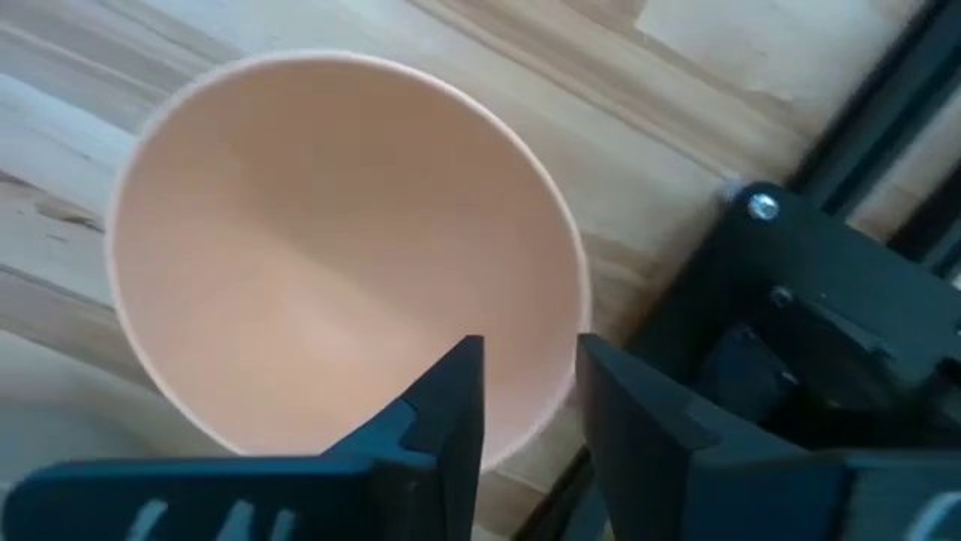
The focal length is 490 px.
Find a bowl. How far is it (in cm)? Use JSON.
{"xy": [341, 232], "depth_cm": 22.4}
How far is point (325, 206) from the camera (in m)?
0.216
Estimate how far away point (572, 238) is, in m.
0.144
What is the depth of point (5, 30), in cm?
19.7
